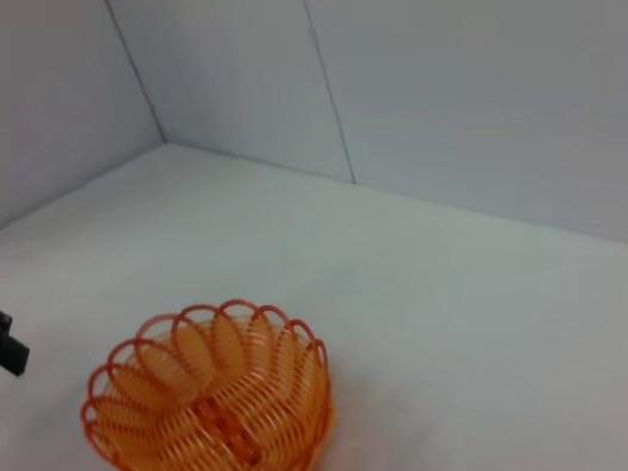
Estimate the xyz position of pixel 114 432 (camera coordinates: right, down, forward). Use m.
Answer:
(-0.116, 0.115, 0.421)

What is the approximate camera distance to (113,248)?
729 mm

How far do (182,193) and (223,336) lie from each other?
35.1cm

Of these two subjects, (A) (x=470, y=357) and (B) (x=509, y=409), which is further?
(A) (x=470, y=357)

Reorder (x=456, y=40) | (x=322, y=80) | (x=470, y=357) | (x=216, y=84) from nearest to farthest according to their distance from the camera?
(x=470, y=357)
(x=456, y=40)
(x=322, y=80)
(x=216, y=84)

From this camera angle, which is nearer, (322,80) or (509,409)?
(509,409)

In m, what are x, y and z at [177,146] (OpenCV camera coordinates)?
(-0.179, -0.117, 0.947)

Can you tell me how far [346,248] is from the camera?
0.595 m

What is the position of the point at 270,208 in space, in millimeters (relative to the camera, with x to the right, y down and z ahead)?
(-43, -27, 703)

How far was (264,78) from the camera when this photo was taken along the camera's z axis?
712mm

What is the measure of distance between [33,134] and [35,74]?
0.231ft

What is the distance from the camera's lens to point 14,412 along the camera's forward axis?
53.2 cm

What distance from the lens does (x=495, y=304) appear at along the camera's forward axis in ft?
1.560

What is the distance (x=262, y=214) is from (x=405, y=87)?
7.97 inches

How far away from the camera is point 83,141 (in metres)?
0.906

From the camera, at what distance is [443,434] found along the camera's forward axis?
392 millimetres

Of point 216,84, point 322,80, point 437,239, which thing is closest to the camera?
point 437,239

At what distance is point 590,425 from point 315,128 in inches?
15.91

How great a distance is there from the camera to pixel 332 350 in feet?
1.585

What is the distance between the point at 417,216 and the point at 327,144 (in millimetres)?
134

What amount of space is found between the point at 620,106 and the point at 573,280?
0.114m

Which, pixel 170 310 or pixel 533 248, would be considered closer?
pixel 533 248

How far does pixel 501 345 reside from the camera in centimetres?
44.0
